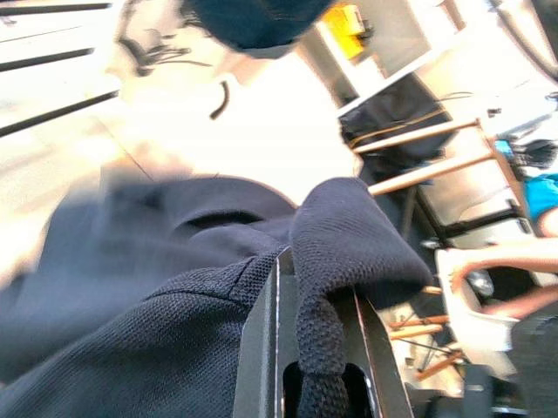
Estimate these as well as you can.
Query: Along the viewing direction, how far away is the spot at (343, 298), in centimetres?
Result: 7.0cm.
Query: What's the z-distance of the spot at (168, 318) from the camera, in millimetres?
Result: 98mm.
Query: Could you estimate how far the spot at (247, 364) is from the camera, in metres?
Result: 0.064m.
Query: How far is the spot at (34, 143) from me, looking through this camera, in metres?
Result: 0.830m.
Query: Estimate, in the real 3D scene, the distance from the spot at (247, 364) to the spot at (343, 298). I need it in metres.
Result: 0.022m.
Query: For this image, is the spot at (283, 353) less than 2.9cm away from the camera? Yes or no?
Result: No.
